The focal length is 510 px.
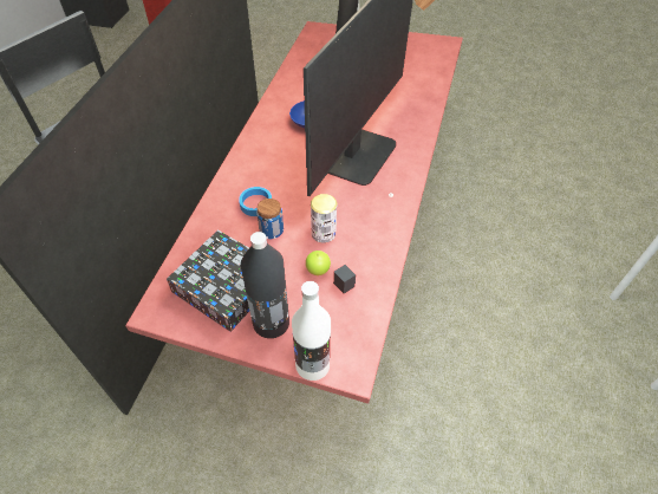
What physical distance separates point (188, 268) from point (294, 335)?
1.251 ft

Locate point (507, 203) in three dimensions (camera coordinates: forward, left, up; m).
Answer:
(2.533, -0.826, 0.200)

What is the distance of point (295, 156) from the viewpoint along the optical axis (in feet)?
5.18

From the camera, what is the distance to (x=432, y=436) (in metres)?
1.83

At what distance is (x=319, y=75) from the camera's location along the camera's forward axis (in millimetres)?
1117

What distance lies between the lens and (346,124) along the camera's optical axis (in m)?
1.38

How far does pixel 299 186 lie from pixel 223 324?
50.3 cm

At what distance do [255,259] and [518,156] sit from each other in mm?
2118

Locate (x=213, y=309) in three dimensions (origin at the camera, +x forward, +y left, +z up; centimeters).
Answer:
(116.1, 26.7, -14.3)

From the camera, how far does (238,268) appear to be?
1.24 m

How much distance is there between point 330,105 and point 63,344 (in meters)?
1.54

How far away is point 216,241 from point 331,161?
371 mm

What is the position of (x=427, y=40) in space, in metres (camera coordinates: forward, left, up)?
(1.976, -0.355, 0.760)

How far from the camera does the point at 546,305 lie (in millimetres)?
2180

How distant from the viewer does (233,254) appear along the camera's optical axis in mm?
1262

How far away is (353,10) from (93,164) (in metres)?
0.85

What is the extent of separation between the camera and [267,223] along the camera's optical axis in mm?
1317

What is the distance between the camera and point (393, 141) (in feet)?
5.27
